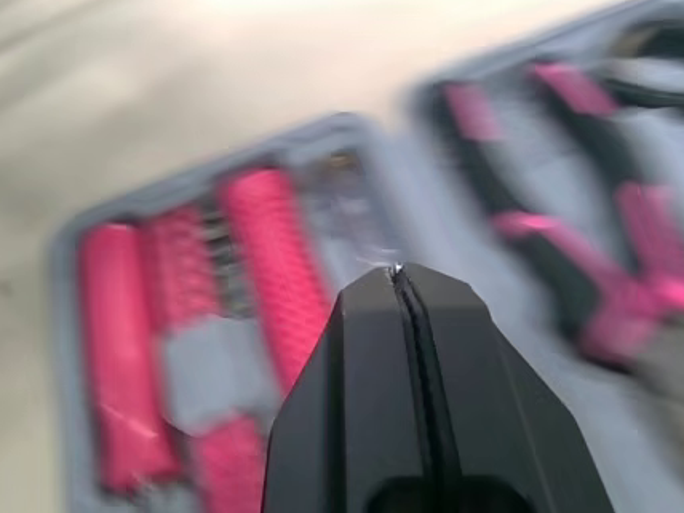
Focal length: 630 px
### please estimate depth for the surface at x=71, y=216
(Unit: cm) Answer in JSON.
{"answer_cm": 22.6}

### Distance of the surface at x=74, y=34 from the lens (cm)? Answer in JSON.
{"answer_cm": 29.7}

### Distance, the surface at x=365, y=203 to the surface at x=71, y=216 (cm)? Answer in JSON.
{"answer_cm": 10.9}

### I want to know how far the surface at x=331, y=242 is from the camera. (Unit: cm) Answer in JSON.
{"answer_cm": 19.4}

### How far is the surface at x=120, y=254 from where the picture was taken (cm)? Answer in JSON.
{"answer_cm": 20.4}

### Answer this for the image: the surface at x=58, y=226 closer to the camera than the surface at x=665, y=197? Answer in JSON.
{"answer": false}

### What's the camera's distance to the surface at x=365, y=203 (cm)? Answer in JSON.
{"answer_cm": 19.9}

